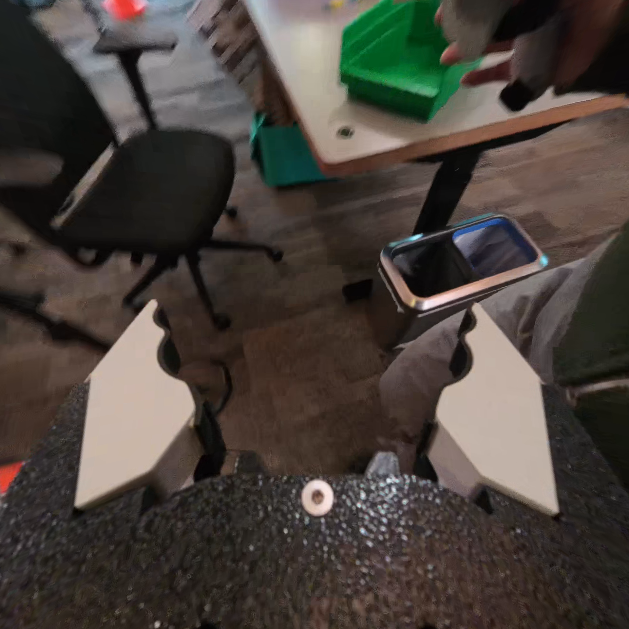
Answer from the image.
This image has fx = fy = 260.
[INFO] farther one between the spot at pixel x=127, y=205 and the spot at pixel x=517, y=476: The spot at pixel x=127, y=205
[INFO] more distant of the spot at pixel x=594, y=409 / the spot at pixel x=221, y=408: The spot at pixel x=221, y=408
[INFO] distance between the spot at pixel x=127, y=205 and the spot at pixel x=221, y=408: 716 millimetres
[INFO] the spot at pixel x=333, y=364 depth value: 1006 millimetres
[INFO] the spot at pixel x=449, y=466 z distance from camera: 65 millimetres
